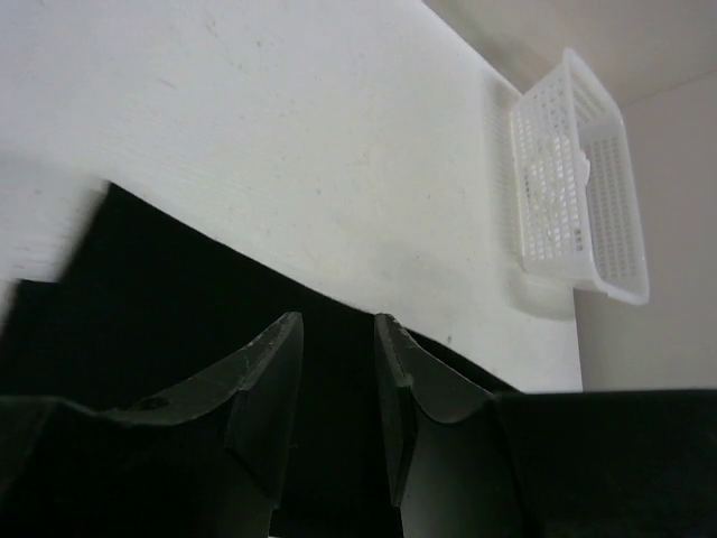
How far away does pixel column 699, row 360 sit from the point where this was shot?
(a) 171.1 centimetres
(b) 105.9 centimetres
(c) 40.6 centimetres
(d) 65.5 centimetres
(d)
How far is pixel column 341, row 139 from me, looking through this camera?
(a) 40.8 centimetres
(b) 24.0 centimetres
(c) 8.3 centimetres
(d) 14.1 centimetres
(a)
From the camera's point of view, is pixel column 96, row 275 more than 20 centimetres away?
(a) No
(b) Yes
(b)
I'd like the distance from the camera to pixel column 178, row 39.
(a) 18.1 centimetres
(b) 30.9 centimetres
(b)
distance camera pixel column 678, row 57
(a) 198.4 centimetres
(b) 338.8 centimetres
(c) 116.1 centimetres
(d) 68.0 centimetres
(d)
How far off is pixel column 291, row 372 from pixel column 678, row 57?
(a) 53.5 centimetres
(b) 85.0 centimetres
(b)
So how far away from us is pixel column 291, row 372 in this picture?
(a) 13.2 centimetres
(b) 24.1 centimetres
(a)
